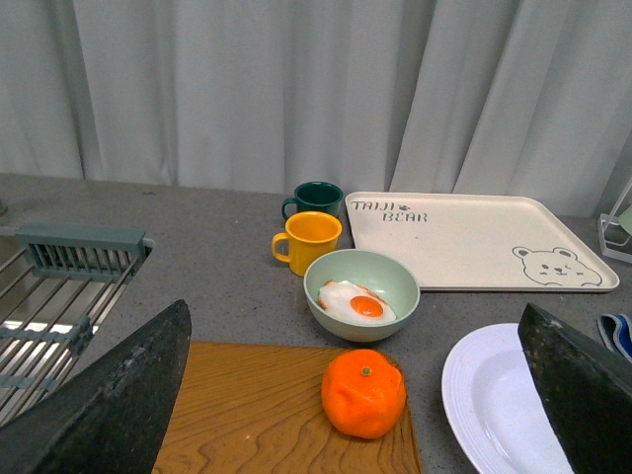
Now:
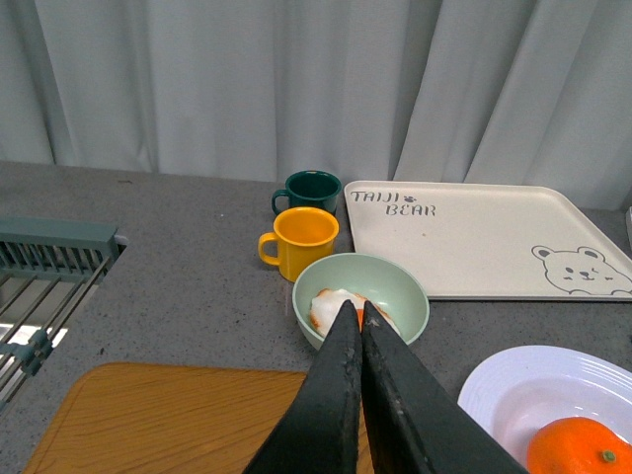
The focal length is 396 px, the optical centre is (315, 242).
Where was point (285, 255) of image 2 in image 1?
[295, 252]
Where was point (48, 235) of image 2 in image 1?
[85, 238]
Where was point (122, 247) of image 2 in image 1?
[149, 249]
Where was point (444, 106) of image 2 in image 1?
[433, 125]
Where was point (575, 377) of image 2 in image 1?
hidden
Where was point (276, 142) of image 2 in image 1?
[284, 158]
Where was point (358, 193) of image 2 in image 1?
[358, 202]
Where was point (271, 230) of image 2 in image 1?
[282, 231]
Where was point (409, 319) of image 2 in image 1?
[402, 304]
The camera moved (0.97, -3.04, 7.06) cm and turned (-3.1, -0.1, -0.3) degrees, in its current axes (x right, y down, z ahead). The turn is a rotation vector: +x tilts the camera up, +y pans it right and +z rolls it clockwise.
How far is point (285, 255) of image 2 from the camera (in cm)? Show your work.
In image 1: (295, 252)
Lens distortion: small
With the camera's turn undone = (295, 252) rotated by (3.1, 0.1, 0.3) degrees = (296, 230)
Shift in y = 230 − 255 = -25 px
Pixels from centre = 230 − 242 = -12 px
Depth = (focal length × move down − pixels from centre × move ahead) ÷ shift = (396 × (-3.04) − (-12) × 7.06) ÷ (-25) = (-1203.84 − (-84.72)) ÷ (-25) = -1119.12 ÷ (-25) = 44.8 cm
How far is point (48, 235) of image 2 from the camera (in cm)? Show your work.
In image 1: (85, 238)
Lens distortion: small
With the camera's turn undone = (85, 238) rotated by (3.1, 0.1, 0.3) degrees = (86, 215)
Shift in x = 86 − 48 = 38 px
Pixels from centre = 86 − 315 = -229 px
Depth = (focal length × move right − pixels from centre × move ahead) ÷ shift = (396 × 0.97 − (-229) × 7.06) ÷ 38 = (384.12 − (-1616.74)) ÷ 38 = 2000.86 ÷ 38 = 52.7 cm
